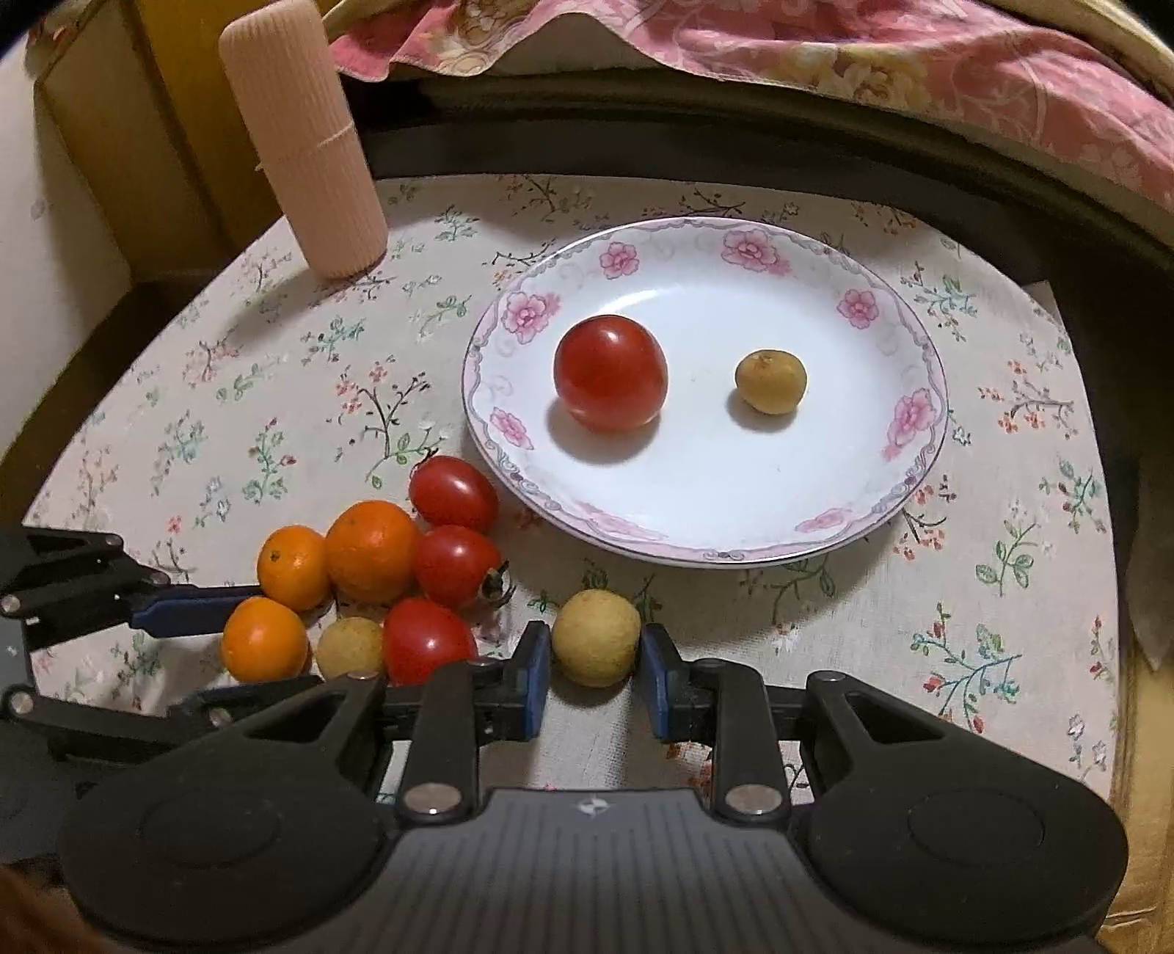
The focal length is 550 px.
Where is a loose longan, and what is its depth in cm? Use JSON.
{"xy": [594, 637], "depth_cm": 13.9}
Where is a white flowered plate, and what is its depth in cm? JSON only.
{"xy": [704, 553], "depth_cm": 15.0}
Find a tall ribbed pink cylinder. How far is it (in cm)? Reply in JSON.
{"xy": [304, 139], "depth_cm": 21.9}
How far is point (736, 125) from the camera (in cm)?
25.9
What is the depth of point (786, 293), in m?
0.232
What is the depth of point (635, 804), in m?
0.054
